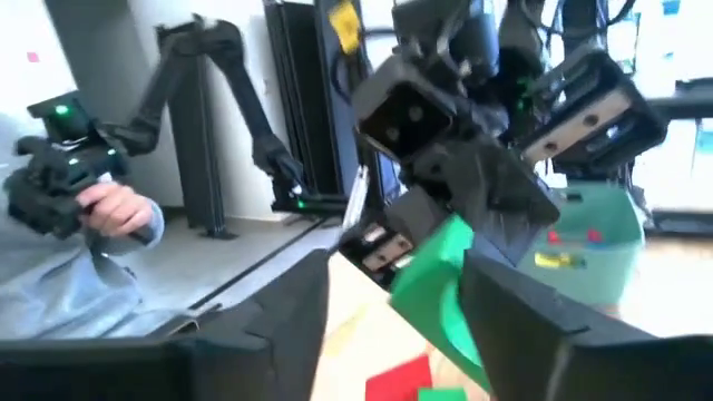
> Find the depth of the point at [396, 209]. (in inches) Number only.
7.9
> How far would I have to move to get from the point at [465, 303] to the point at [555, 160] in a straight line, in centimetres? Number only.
11.6
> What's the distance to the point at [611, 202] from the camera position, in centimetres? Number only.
49.1
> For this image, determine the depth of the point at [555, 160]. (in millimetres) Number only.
180
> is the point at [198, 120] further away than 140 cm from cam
Yes
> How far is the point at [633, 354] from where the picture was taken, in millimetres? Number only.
45
